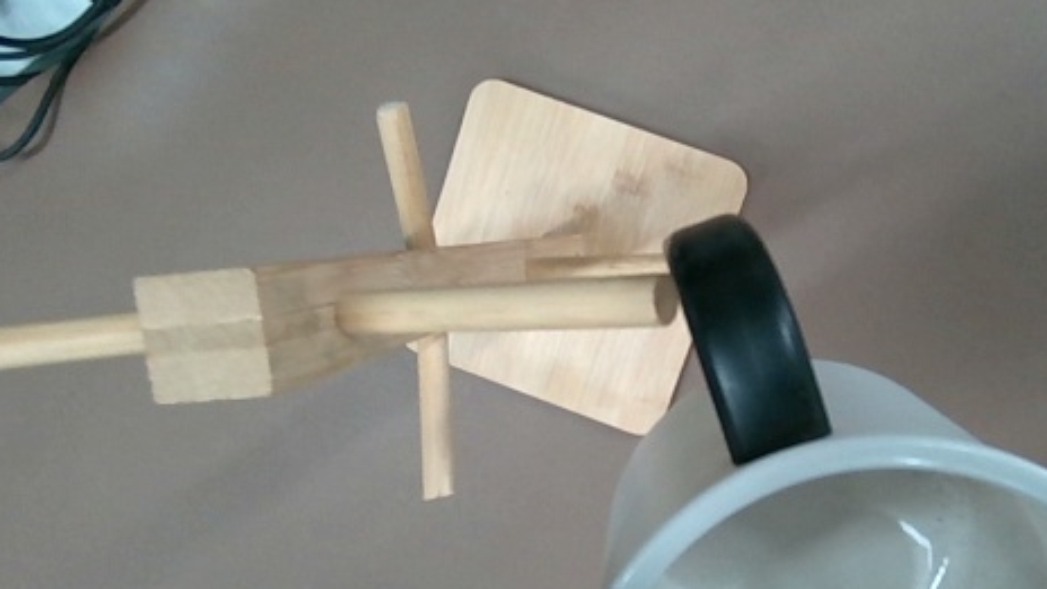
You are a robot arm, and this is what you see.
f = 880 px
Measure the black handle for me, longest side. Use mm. 37 mm.
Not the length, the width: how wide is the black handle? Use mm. 15 mm.
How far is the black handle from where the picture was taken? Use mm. 130 mm.
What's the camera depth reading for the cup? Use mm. 211 mm.
